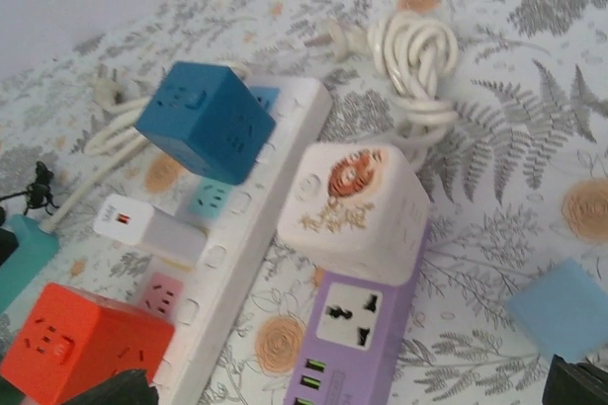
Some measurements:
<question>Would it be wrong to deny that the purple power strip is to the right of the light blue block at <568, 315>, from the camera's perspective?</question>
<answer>no</answer>
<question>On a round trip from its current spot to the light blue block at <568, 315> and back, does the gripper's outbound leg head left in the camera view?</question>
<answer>no</answer>
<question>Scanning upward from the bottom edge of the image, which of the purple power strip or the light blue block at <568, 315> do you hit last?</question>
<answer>the light blue block</answer>
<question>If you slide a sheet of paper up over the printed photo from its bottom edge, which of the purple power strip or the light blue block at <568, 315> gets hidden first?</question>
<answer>the purple power strip</answer>
